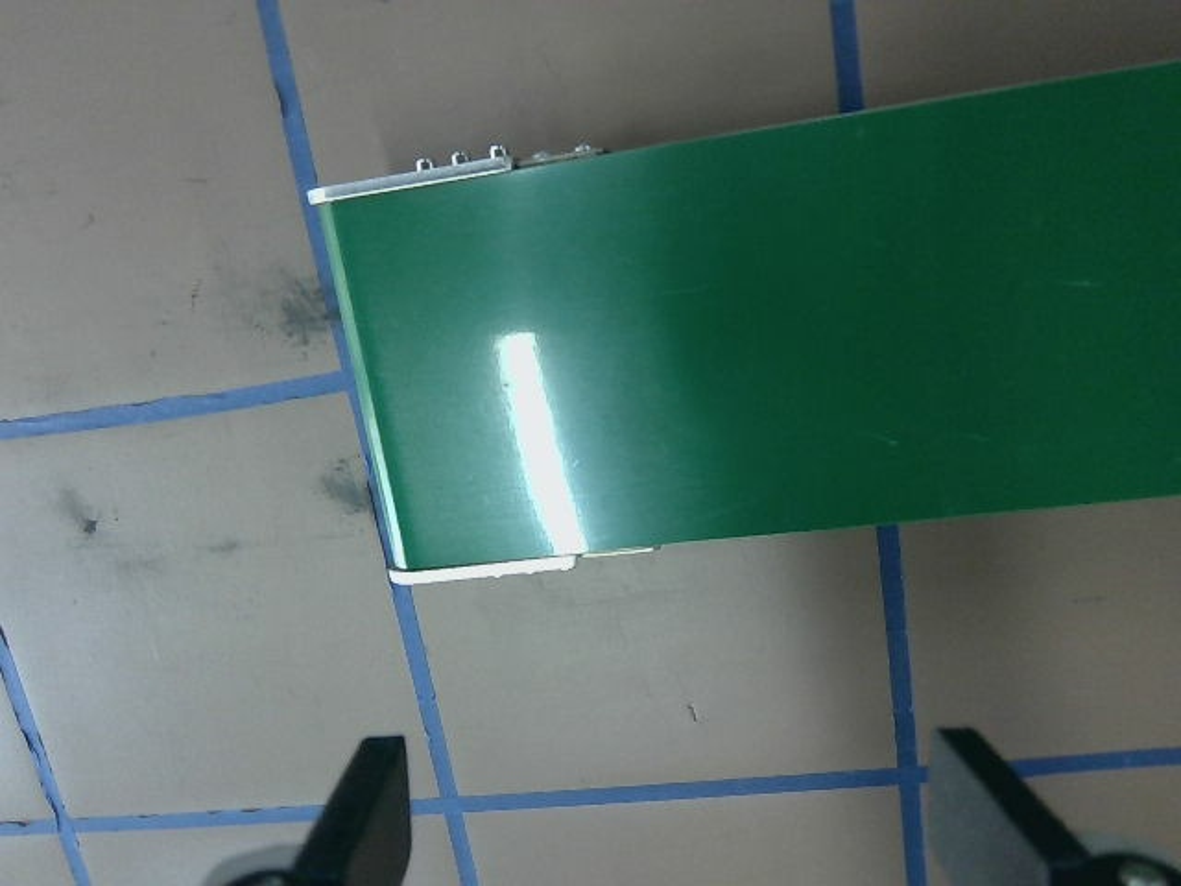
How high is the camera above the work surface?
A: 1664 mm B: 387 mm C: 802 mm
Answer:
B
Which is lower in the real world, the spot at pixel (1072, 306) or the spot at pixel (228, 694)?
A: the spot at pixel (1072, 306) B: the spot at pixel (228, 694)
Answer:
B
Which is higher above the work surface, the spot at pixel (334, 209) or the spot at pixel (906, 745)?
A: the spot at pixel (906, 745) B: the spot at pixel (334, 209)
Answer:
B
